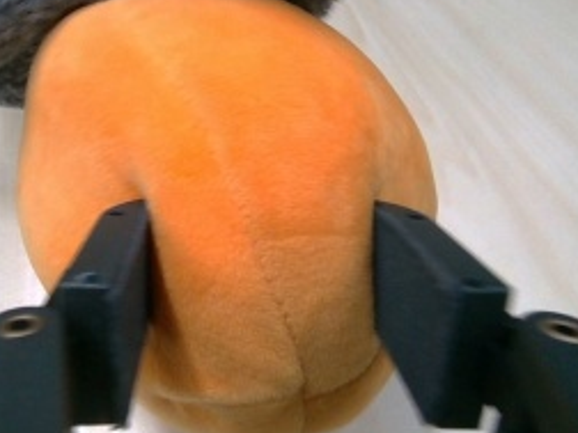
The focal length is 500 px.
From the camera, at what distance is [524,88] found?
0.30m

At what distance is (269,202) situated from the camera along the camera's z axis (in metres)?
0.09

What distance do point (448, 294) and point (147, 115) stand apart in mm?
59

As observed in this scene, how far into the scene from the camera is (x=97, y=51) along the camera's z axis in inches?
4.08

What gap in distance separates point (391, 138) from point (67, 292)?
0.258 feet

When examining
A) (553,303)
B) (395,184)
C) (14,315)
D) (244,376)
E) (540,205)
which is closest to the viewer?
(14,315)

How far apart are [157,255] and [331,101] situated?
0.04 metres

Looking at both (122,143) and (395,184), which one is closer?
(122,143)

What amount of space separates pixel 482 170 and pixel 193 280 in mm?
206

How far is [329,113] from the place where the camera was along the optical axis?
9.8 cm

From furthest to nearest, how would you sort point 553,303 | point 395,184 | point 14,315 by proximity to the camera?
1. point 553,303
2. point 395,184
3. point 14,315

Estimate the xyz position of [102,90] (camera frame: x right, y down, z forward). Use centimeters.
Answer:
(-3.7, -2.5, 9.4)

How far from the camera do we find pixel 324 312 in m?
0.09

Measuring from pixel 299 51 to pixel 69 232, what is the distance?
0.06 metres

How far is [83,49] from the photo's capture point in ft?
0.35

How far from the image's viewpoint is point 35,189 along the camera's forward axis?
0.10 meters

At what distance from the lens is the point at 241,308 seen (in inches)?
3.34

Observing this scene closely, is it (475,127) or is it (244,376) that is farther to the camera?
(475,127)

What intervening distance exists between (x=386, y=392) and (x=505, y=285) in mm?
122

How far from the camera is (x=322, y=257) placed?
9.0 cm

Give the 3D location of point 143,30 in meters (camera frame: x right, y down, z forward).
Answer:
(-0.032, -0.041, 0.106)

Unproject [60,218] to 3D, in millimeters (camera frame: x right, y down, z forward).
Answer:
(-48, 1, 99)

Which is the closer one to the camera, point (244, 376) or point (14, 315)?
point (14, 315)
